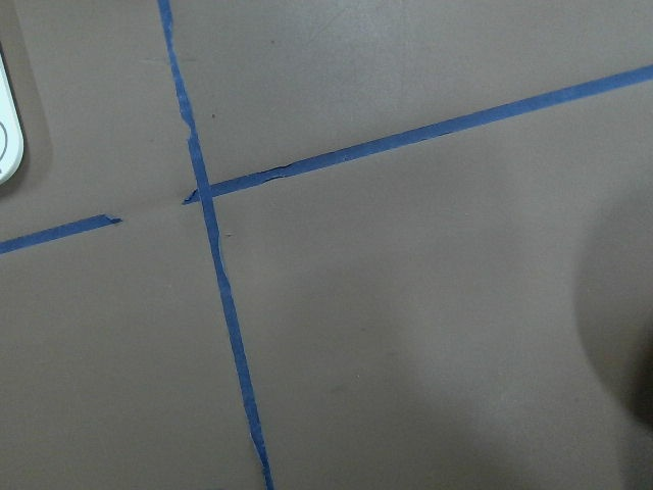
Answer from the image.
How far is it from point x=510, y=348 over to point x=458, y=232 in centimetres? Round it. Write numbers in words.

Nine centimetres

Check whether the distance from the camera to point x=598, y=310 is below 21 centimetres. Return a boolean.

False

Are the camera and point x=298, y=141 separated by more than 54 centimetres? Return a boolean.

False

